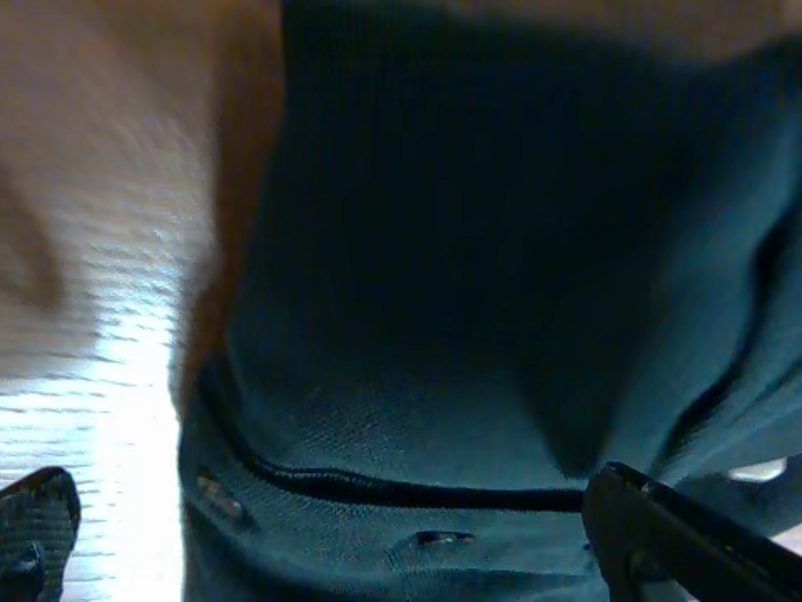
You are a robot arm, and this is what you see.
Query: how much left or right till im lined up with the cloth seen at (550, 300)
Result: Right: 54 millimetres
Query: Looking at this photo, what's the depth of the cloth?
Result: 132 millimetres
